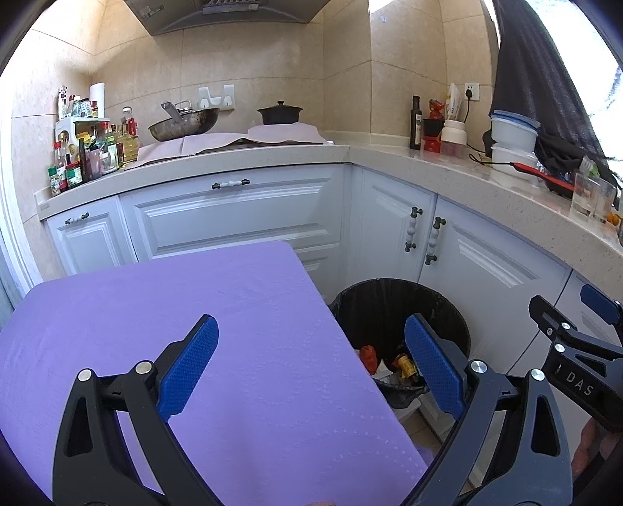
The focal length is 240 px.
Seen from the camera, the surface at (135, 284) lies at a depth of 35.5 centimeters.
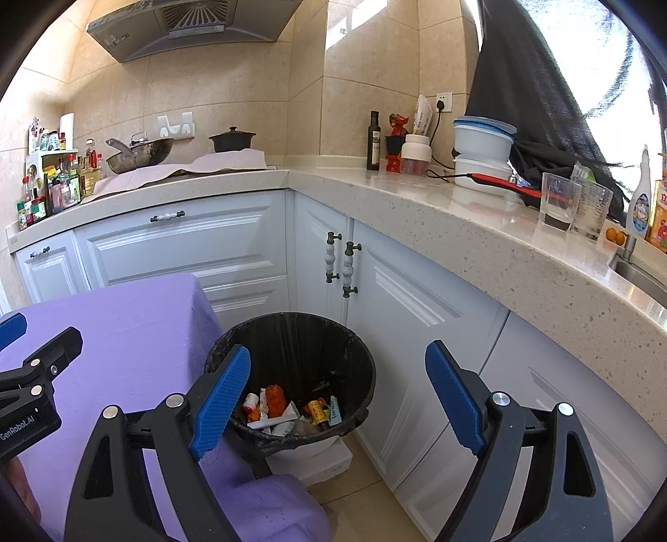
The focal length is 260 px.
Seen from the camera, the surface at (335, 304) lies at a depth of 62.9 centimeters.
